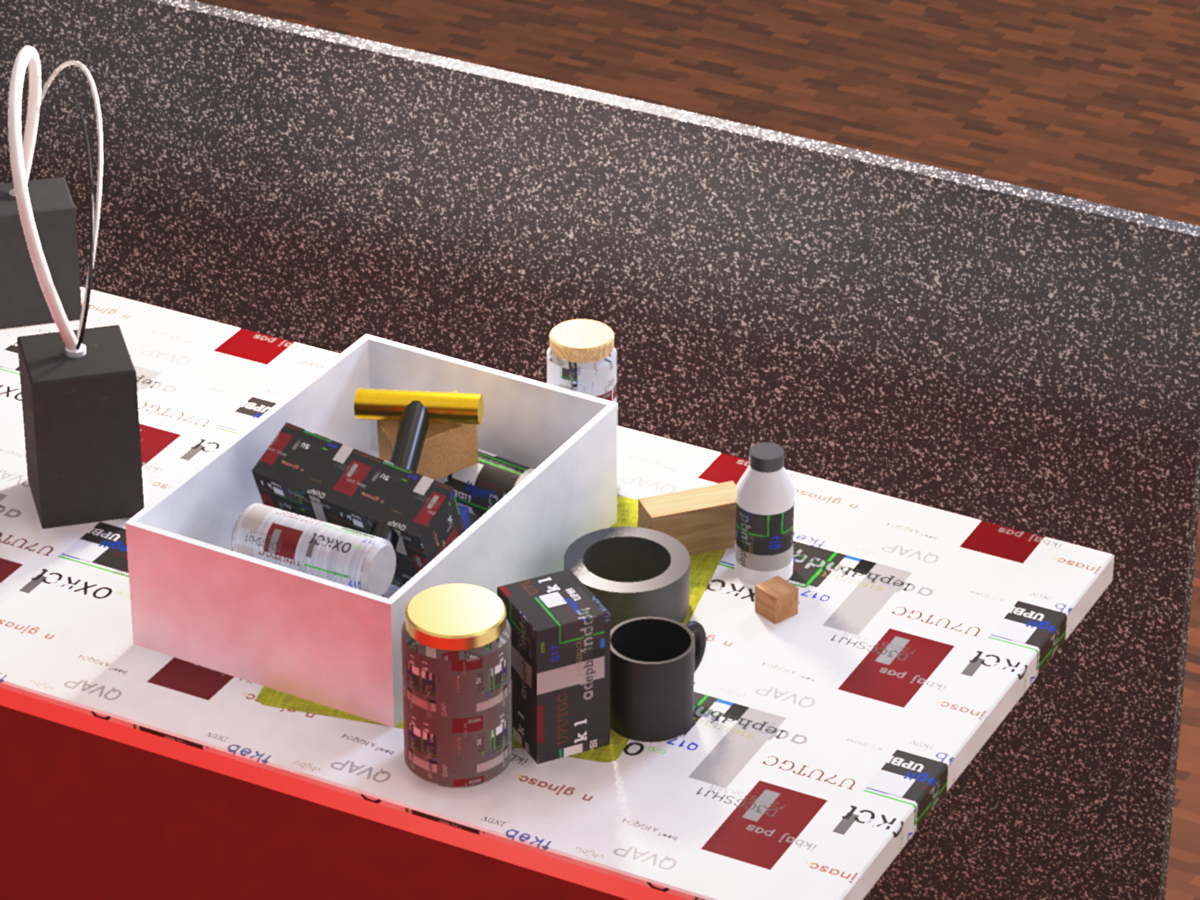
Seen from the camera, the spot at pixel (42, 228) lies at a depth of 3.97 m.
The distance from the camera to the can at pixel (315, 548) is 3.43 m.
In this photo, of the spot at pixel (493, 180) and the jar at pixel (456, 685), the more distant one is the spot at pixel (493, 180).
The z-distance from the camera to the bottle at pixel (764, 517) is 3.58 m.
